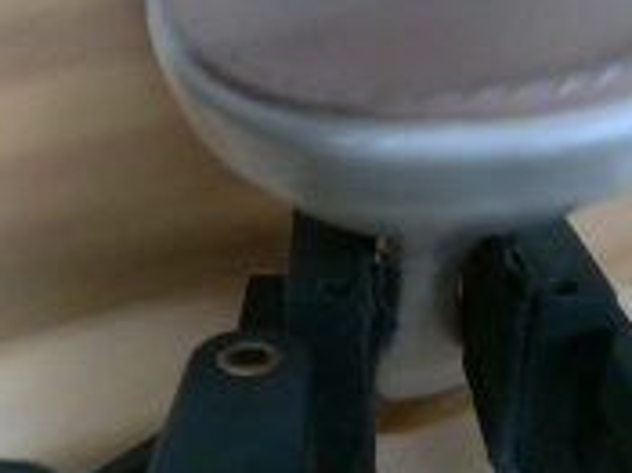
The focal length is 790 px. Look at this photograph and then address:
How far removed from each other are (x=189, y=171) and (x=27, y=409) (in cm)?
5.2

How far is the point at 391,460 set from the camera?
0.123 meters

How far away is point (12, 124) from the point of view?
0.159 metres

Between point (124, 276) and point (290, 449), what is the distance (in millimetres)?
83

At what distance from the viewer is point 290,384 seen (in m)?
0.070

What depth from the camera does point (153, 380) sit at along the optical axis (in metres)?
0.126

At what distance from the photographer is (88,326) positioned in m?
0.134

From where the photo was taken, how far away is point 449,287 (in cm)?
9.8

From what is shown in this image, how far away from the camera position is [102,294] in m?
0.139

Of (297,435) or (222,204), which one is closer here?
(297,435)

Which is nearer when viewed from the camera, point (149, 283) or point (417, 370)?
point (417, 370)

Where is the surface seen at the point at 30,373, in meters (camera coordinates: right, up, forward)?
(-0.046, -0.022, 0.128)

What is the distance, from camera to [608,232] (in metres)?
0.139

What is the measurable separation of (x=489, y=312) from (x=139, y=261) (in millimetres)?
71

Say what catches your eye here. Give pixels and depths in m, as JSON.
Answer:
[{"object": "thin heel stem", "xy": [431, 297], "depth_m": 0.099}]

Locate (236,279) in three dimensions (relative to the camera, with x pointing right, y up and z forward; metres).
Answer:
(-0.013, -0.007, 0.128)

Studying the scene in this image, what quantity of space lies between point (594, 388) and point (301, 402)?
1.20 inches

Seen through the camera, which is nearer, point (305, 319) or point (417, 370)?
point (305, 319)
